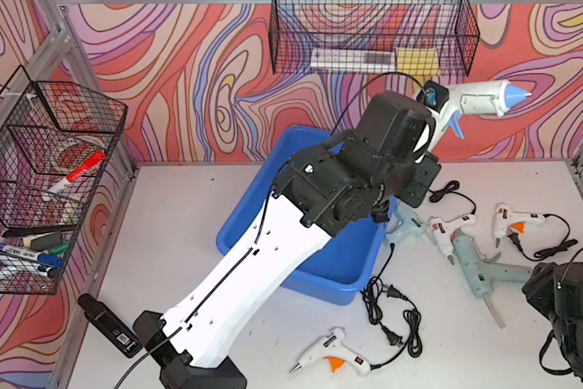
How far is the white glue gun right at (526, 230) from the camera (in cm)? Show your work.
True size ≈ 16.1 cm
Endpoints: (492, 221), (561, 239)
Size in pixels = √((561 - 492)² + (239 - 221)²) = 71 px
Focal length ≈ 480 px
Depth = focal length × true size / size in pixels = 480 × 16.1 / 71 = 108.8 cm
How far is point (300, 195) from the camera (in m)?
0.475
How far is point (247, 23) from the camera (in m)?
0.983
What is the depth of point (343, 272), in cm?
87.4
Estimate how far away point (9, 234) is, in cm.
75.3
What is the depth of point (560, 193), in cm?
117.7
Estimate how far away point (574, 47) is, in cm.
103.0
